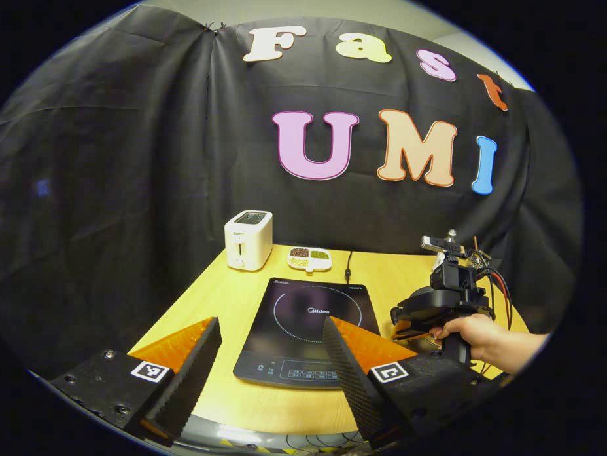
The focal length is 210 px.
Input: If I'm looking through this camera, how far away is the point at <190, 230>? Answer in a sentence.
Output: The camera is 0.819 m from the point at <190, 230>.
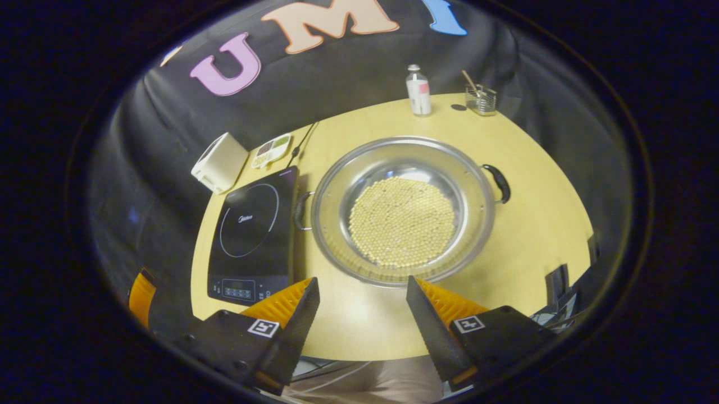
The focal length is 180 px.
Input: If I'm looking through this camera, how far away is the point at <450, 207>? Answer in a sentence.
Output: The camera is 0.288 m from the point at <450, 207>.
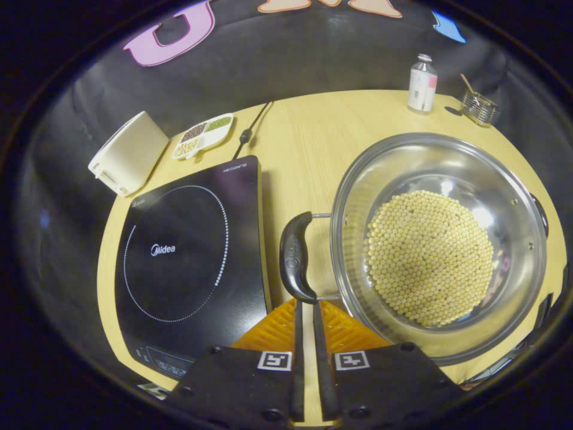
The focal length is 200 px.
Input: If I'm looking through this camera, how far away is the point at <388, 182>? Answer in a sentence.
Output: The camera is 0.199 m from the point at <388, 182>.
